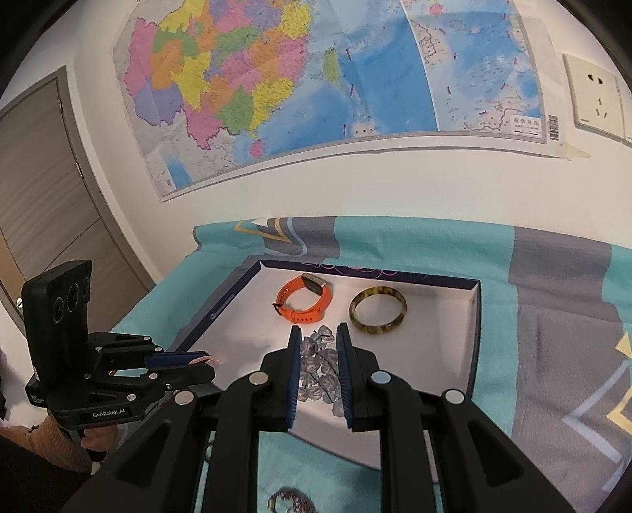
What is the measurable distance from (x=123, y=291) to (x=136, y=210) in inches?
22.04

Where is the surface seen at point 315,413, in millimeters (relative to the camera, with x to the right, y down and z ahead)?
(-1, 121, 183)

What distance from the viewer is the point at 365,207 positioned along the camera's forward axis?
0.331 metres

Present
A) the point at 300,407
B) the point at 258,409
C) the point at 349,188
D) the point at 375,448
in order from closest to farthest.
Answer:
the point at 258,409, the point at 375,448, the point at 300,407, the point at 349,188

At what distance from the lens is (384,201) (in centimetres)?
31.0

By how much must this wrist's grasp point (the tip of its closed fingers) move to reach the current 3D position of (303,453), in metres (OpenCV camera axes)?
(-0.012, 0.110, 0.027)

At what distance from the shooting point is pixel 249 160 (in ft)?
1.239

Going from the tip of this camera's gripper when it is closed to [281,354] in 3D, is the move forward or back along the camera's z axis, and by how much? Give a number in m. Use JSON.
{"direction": "back", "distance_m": 0.034}

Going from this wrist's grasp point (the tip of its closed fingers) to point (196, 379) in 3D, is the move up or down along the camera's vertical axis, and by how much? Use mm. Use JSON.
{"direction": "down", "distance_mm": 46}

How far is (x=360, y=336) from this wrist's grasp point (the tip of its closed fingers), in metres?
0.116

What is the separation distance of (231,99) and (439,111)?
0.313m

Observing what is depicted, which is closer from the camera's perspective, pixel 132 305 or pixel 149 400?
pixel 149 400

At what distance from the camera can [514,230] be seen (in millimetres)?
217

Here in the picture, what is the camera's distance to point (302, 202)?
0.384m

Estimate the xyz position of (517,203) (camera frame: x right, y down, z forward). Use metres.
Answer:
(0.238, -0.082, 0.205)

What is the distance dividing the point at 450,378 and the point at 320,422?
0.115 m

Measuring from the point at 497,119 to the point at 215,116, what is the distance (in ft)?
1.412

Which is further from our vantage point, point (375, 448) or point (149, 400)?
point (375, 448)

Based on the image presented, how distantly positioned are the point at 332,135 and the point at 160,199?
2.162 ft

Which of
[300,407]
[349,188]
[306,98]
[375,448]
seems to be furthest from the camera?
[349,188]

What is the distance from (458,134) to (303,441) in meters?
0.338

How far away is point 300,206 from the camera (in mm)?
393

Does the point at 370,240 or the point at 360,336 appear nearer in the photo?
the point at 360,336

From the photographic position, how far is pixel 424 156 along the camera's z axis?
241mm

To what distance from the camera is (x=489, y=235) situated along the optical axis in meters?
0.237

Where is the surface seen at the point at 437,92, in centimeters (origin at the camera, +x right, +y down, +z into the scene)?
(12.8, -19.3, 18.2)

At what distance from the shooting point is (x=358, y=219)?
33.8 centimetres
